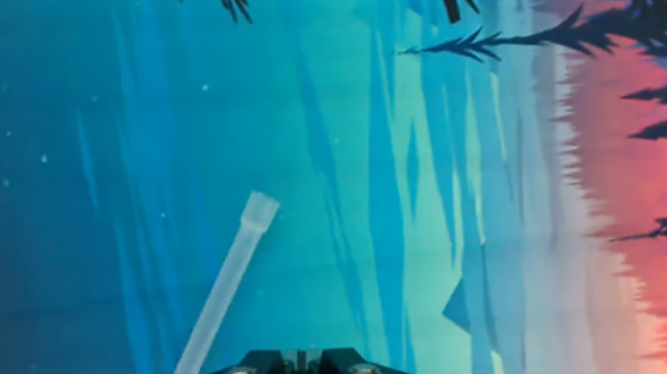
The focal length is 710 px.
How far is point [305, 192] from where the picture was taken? Around 0.353 metres.
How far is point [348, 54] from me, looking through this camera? Around 0.366 metres.
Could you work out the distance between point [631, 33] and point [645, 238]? Around 0.109 metres.
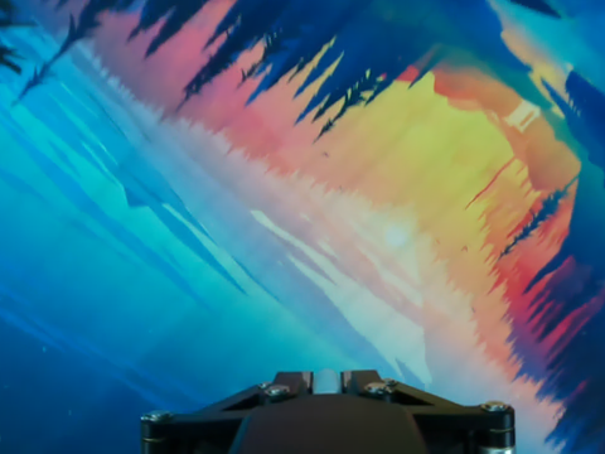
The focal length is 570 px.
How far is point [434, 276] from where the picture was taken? Around 0.546 metres.
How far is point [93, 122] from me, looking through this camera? Around 0.525 metres.
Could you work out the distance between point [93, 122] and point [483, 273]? Around 0.389 metres.
